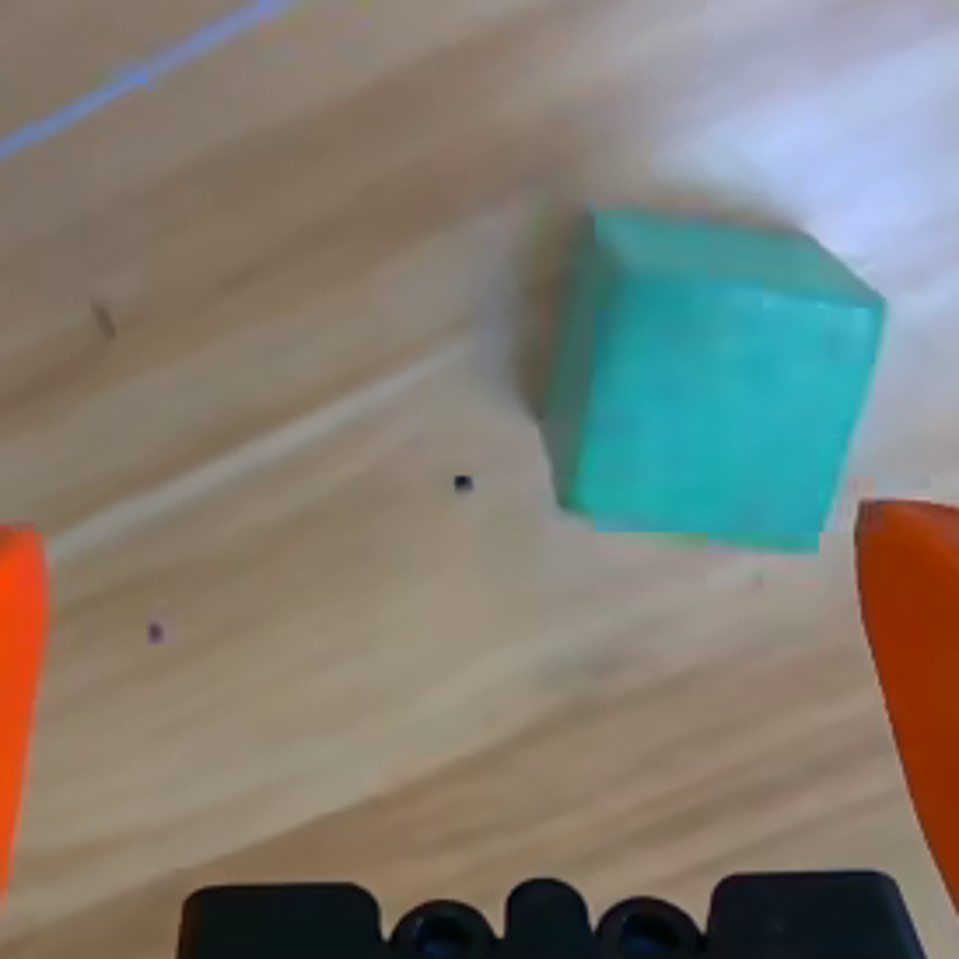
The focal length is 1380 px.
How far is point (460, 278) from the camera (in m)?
0.24
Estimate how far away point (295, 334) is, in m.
0.25
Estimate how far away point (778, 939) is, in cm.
7.7
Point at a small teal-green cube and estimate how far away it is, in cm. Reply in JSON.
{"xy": [715, 344], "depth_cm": 20.2}
